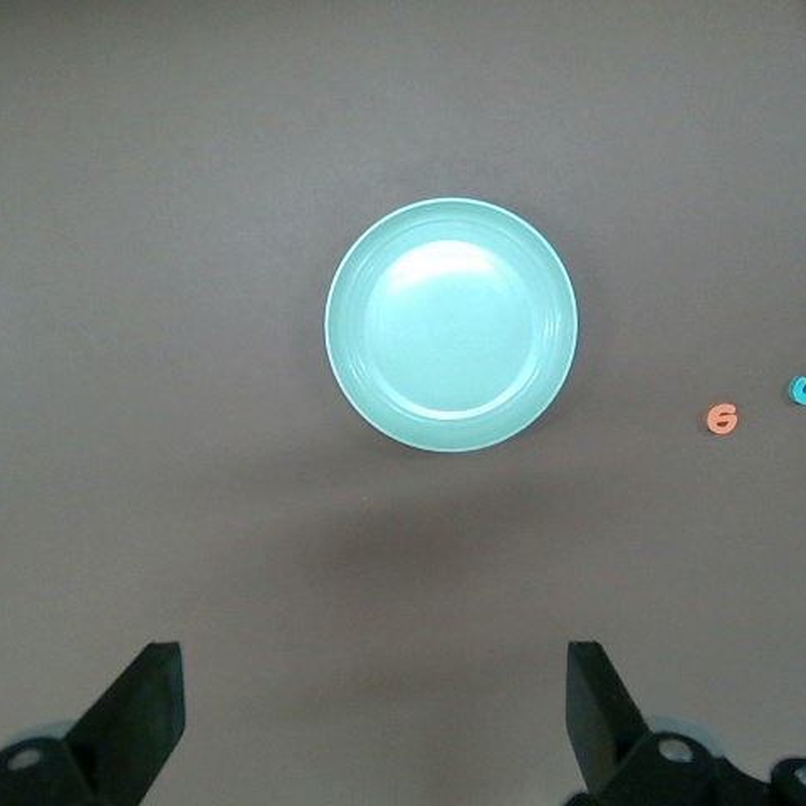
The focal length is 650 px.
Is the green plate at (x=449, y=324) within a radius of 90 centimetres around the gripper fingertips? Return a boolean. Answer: True
